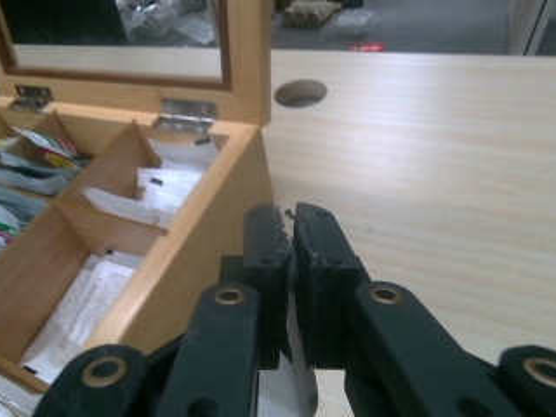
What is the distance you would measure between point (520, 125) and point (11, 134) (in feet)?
1.261

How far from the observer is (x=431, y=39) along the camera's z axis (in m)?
1.634

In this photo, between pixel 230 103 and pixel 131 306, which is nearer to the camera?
pixel 131 306

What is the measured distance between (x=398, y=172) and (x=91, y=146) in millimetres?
215

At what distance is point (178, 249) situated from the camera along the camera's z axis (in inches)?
5.99

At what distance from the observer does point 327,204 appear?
0.852 ft

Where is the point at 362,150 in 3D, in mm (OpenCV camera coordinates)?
(63, -44, 292)

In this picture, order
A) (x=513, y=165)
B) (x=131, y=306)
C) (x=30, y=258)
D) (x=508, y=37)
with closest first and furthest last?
(x=131, y=306) < (x=30, y=258) < (x=513, y=165) < (x=508, y=37)

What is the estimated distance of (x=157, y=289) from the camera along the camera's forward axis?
0.143m

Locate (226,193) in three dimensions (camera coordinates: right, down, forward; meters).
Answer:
(-0.025, -0.007, 0.180)

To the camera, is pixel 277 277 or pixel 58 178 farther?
pixel 58 178

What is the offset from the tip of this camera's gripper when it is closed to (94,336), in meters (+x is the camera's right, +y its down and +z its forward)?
(-0.065, 0.039, 0.016)

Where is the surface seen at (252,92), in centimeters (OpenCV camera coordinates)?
(-1.3, -6.0, 19.6)

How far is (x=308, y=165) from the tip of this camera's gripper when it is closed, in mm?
180

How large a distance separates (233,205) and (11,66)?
0.211m

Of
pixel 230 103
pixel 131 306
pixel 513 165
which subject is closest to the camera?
pixel 131 306

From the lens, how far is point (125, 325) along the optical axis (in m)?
0.131

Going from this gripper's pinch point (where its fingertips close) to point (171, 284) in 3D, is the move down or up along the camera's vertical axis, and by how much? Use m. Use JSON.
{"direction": "down", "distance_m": 0.024}

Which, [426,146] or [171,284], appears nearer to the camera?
[171,284]

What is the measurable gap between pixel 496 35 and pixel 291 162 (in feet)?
5.551

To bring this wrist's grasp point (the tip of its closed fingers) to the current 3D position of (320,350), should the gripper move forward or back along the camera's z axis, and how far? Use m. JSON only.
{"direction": "back", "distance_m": 0.033}

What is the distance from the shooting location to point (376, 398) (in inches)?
2.64

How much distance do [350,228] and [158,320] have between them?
13.7 cm

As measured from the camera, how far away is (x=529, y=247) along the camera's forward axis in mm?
221

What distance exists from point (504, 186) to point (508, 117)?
0.252ft

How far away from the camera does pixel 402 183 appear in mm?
265

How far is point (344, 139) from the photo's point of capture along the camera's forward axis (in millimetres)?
302
